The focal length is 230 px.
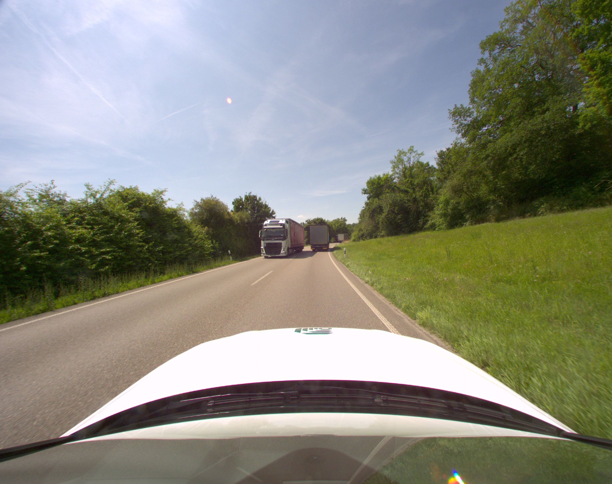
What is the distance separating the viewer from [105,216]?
35.1ft

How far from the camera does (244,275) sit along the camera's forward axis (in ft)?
35.2

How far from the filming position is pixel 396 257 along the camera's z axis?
1405cm

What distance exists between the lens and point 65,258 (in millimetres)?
7959

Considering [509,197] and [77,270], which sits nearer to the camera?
[77,270]

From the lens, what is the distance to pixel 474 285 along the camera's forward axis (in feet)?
21.2

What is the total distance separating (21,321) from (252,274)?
713 cm

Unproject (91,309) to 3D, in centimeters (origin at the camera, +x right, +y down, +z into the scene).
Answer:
(-532, 166, 557)

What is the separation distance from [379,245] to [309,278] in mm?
19481

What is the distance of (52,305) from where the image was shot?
18.7ft

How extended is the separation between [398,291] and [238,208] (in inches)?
1147

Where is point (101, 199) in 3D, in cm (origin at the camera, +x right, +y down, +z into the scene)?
(-937, -182, 1026)

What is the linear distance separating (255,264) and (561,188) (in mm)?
25179

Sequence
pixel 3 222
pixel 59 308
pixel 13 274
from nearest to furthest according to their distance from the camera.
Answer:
pixel 59 308 < pixel 13 274 < pixel 3 222

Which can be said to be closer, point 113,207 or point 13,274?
point 13,274

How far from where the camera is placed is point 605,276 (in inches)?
171

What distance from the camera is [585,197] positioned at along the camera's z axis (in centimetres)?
1564

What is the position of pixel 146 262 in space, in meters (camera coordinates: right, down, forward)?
(-7.96, 1.03, 11.17)

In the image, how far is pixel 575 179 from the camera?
1789cm

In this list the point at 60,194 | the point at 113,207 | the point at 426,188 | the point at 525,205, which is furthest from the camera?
the point at 426,188

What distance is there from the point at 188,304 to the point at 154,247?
28.2 feet

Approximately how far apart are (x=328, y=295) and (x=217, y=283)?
4722 millimetres

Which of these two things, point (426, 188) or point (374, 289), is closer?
point (374, 289)
